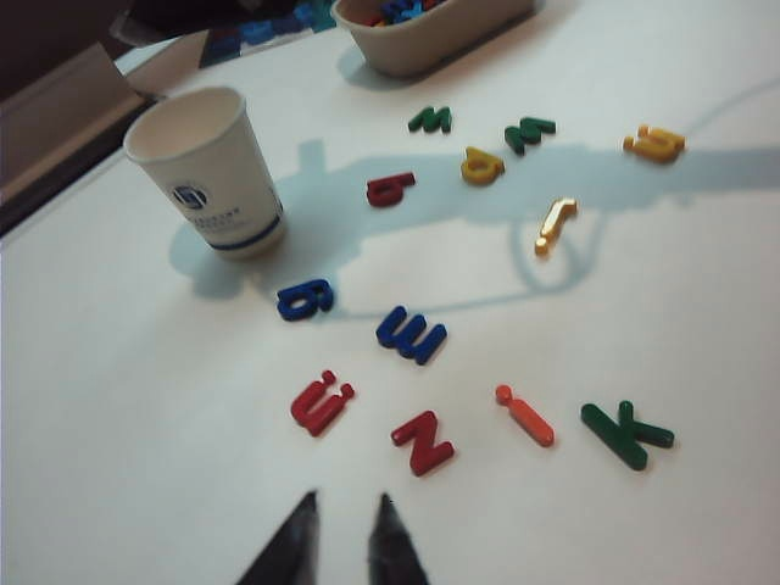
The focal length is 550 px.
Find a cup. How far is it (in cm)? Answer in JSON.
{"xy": [209, 171], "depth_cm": 30.0}
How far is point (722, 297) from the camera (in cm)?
25.5
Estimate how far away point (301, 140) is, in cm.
43.9
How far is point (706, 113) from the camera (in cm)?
34.0
